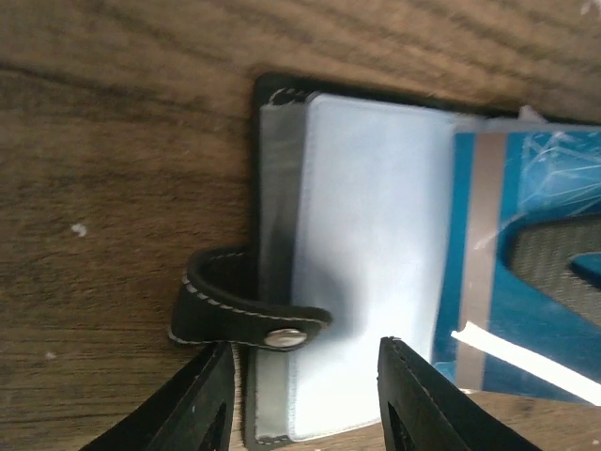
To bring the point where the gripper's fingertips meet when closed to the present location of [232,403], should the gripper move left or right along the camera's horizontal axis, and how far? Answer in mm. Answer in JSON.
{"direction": "left", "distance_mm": 19}

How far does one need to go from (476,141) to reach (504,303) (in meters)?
0.050

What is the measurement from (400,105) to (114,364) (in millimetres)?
102

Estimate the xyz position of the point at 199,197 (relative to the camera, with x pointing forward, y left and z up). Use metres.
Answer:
(0.088, 0.025, 0.007)

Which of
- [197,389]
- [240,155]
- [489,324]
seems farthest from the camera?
[489,324]

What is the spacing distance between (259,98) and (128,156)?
0.033 m

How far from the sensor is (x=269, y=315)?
0.275ft

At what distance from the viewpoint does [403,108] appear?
10.2 centimetres

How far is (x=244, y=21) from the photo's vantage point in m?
0.084

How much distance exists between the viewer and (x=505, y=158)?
0.106 meters

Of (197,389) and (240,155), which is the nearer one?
(197,389)

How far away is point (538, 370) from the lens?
11.3 cm

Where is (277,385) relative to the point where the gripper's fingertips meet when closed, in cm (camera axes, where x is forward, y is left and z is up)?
(0.8, 0.8, -0.9)

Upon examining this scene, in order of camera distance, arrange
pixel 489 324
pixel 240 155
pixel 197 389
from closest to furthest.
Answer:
pixel 197 389
pixel 240 155
pixel 489 324

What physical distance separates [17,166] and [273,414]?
3.45 inches

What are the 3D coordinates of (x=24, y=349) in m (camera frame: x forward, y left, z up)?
(0.080, 0.061, -0.027)

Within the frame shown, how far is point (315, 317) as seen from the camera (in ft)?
0.287

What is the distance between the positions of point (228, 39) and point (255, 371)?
8.5 cm

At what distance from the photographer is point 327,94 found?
9.5 cm

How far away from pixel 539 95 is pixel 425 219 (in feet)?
0.217

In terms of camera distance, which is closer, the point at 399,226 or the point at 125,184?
the point at 125,184

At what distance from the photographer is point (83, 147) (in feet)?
0.251

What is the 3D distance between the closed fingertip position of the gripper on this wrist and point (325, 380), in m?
0.016

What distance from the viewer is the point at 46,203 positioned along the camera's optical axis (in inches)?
2.99

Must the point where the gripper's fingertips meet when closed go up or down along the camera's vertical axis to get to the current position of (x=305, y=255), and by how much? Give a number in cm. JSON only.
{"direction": "up", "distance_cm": 2.8}

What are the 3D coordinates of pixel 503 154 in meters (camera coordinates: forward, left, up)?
(0.107, -0.058, 0.022)
